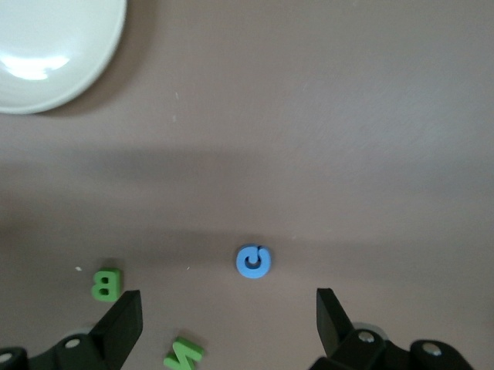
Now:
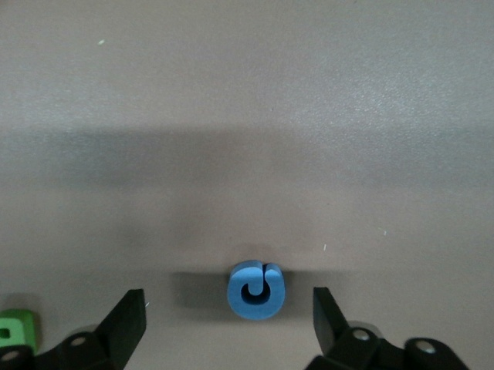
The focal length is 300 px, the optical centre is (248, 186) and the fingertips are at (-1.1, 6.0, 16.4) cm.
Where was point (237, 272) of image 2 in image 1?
[242, 249]
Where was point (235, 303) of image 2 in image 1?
[241, 267]
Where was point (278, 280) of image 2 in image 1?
[266, 255]
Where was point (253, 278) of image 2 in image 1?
[251, 253]
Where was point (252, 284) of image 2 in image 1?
[251, 256]
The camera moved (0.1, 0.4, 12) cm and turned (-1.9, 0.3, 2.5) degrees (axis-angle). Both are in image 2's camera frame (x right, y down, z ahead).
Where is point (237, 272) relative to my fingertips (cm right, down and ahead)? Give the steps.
Match in image 1: (242, 249)
Lens distortion: small
Without the rotation = (242, 249) rotated by (1.9, -0.3, -2.5) degrees = (243, 239)
Shift in y = 239 - 272 = -33 px
Pixels from centre = 239 - 186 = 53 px
Depth = (focal length × move down - pixels from centre × move ahead) / shift = (300 × 0.4 - 53 × 12) / (-33) = (120 - 636) / (-33) = -516 / (-33) = 15.6 cm
Right of the camera = (x - centre x) × depth / focal length = (237 - 248) × 15.6 / 300 = -0.6 cm
Down from the camera = (y - centre y) × depth / focal length = (272 - 186) × 15.6 / 300 = 4.5 cm
Offset = (right, down, depth) - fingertips = (-0.6, 4.5, 15.6) - (-1.1, 6.0, 16.4) = (0.5, -1.5, -0.8) cm
Would the fingertips close on that exact spot? maybe
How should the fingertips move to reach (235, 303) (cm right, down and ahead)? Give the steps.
Match in image 1: (241, 267)
Lens distortion: small
Without the rotation = (241, 267) rotated by (1.9, -0.3, -2.5) degrees = (243, 257)
Shift in y = 257 - 303 = -46 px
Pixels from centre = 257 - 186 = 71 px
Depth = (focal length × move down - pixels from centre × move ahead) / shift = (300 × 0.4 - 71 × 12) / (-46) = (120 - 852) / (-46) = -732 / (-46) = 15.9 cm
Right of the camera = (x - centre x) × depth / focal length = (235 - 248) × 15.9 / 300 = -0.7 cm
Down from the camera = (y - centre y) × depth / focal length = (303 - 186) × 15.9 / 300 = 6.2 cm
Offset = (right, down, depth) - fingertips = (-0.7, 6.2, 15.9) - (-1.1, 6.0, 16.4) = (0.4, 0.2, -0.5) cm
Would the fingertips close on that exact spot? yes
